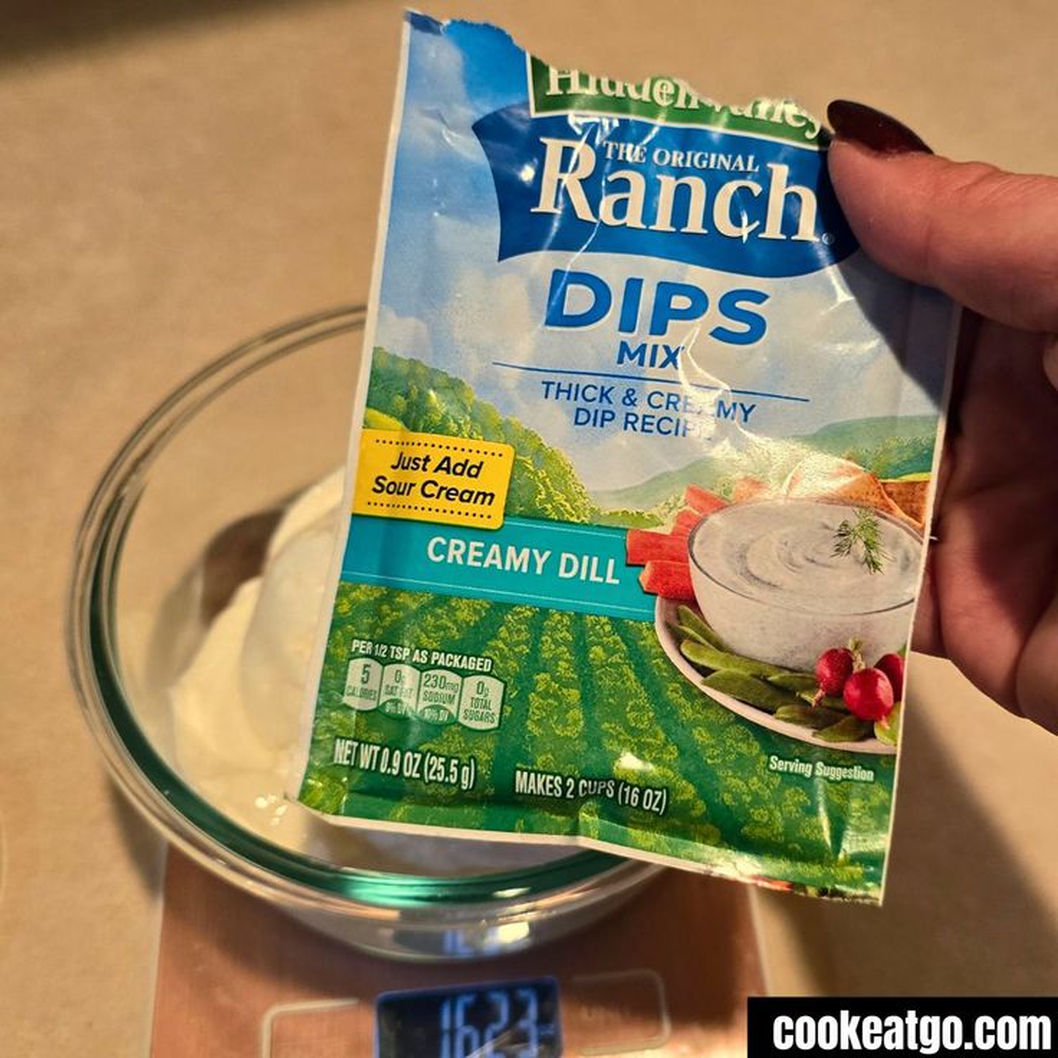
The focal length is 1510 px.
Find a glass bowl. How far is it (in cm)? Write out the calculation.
Position in the image: (177, 601)
Opposite edges: (154, 411), (419, 958)
Span in the image = sqrt((419 - 154)^2 + (958 - 411)^2) = 608 px
Physical span ≈ 14.6 cm
Depth = focal length * physical span / span in the image = 1510 * 14.6 / 608 = 36.3 cm
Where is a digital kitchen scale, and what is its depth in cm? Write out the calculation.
Position in the image: (453, 1006)
Opposite edges: (160, 985), (759, 981)
Span in the image = sqrt((759 - 160)^2 + (985 - 981)^2) = 599 px
Physical span ≈ 13.4 cm
Depth = focal length * physical span / span in the image = 1510 * 13.4 / 599 = 33.8 cm
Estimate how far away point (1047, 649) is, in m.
0.318
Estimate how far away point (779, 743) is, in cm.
29.4
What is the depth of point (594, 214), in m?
0.305
